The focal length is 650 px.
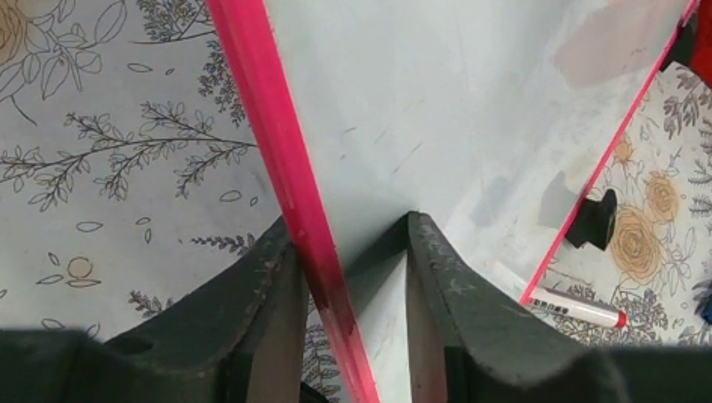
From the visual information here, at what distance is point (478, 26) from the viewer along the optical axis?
0.454 feet

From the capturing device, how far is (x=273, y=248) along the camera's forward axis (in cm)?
11.7

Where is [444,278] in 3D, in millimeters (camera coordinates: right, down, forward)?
(14, 12, 101)

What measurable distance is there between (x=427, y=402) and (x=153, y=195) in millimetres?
167

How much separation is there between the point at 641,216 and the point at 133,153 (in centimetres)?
27.2

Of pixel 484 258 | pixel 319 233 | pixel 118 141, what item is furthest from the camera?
pixel 118 141

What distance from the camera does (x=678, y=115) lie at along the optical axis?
0.40 meters

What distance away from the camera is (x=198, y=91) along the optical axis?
251 millimetres

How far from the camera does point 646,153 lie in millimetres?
375

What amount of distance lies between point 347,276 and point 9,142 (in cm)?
14.6

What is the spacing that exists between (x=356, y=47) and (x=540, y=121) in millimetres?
119

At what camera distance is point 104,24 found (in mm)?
239

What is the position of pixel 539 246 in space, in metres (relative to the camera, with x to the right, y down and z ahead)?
(0.076, 0.018, 0.270)

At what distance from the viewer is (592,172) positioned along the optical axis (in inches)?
12.22

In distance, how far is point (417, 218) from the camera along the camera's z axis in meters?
0.14

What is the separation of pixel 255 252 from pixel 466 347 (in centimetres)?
5.1

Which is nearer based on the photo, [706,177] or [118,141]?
[118,141]

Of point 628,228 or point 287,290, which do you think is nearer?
point 287,290

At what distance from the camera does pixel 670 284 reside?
358 millimetres

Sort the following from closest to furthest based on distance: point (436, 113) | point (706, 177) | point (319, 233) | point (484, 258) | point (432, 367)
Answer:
point (432, 367) < point (319, 233) < point (436, 113) < point (484, 258) < point (706, 177)

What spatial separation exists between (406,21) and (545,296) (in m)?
0.22

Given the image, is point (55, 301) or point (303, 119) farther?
point (55, 301)

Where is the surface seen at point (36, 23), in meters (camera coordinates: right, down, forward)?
(-0.114, -0.064, 0.228)
